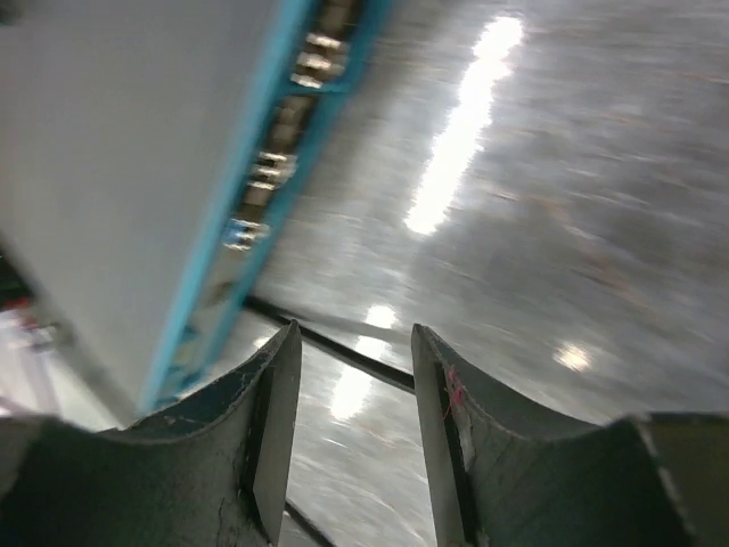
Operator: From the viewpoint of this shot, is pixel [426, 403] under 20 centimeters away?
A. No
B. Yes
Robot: B
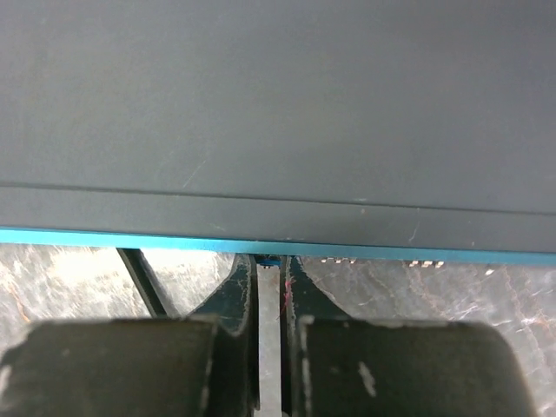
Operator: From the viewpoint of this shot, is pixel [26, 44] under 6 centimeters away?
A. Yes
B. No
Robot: B
